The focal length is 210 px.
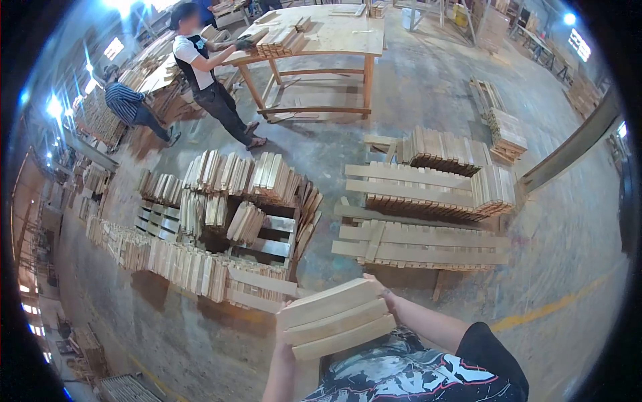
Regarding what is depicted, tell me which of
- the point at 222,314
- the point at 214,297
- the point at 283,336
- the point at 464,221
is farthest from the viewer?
the point at 222,314

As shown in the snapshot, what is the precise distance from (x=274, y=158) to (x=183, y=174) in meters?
1.51

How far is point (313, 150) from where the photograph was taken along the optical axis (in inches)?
69.80

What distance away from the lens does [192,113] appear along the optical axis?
7.272 feet

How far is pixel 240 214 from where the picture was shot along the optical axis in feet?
4.23

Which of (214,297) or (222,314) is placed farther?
(222,314)

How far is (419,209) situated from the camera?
1.30 meters

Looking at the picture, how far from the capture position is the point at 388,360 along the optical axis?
11.57 inches

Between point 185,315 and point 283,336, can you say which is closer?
point 283,336

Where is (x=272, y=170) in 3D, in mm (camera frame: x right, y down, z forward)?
(-301, -219, 1271)

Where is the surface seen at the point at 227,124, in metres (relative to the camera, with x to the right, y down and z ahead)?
(-0.740, -0.648, 1.444)

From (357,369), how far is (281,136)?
1.92m

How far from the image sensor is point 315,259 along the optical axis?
1483 mm

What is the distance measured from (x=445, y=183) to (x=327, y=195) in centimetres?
89.6

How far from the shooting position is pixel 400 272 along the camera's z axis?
136.1cm

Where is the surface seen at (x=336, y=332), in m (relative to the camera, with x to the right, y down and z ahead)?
(0.037, 0.278, 0.389)

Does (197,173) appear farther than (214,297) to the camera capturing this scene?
Yes

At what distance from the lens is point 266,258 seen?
1.65m

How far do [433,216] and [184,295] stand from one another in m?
2.27

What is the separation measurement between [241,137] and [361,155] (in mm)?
1043

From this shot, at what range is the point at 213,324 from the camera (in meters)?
1.40

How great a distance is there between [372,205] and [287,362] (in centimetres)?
116.3

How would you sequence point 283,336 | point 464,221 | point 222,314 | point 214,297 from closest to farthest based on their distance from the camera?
1. point 283,336
2. point 214,297
3. point 464,221
4. point 222,314
